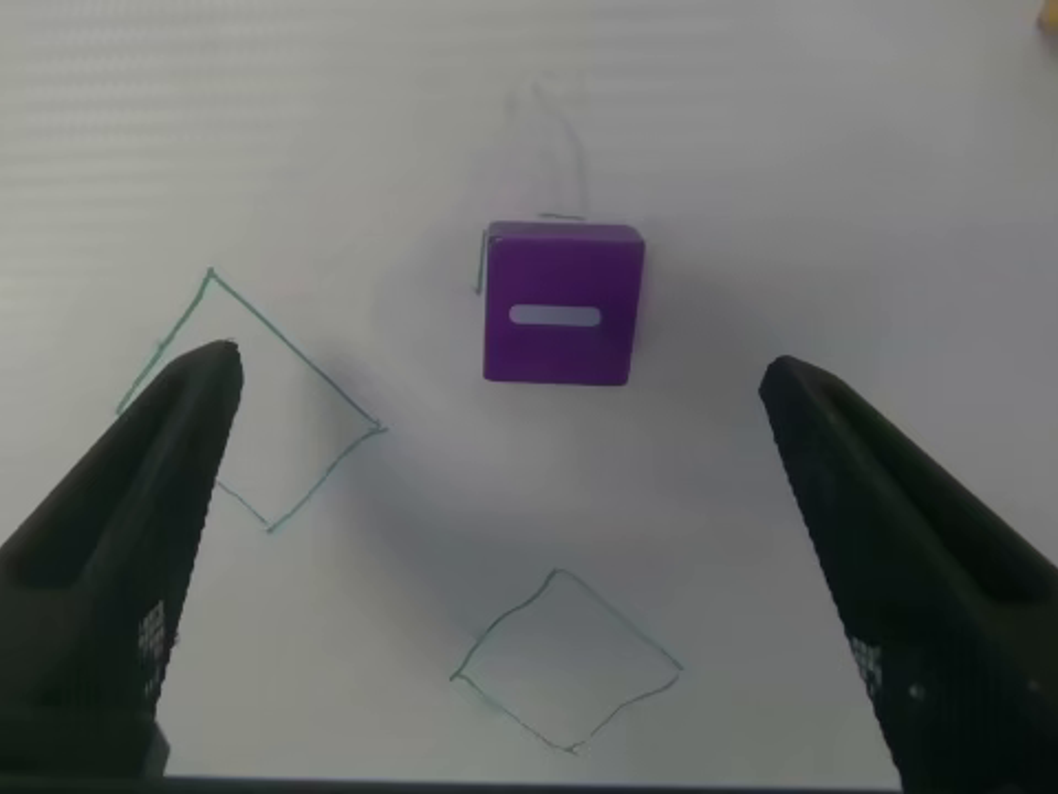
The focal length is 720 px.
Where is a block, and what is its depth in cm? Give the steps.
Position in the image: (565, 267)
Edges: (488, 304), (635, 304)
Size in the image = 635 - 488 = 147 px
True size ≈ 2.8 cm
Distance = focal length · true size / size in the image = 720 · 2.8 / 147 = 13.7 cm
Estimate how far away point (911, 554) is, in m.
0.083
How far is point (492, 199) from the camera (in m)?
0.146
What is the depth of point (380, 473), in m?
0.175
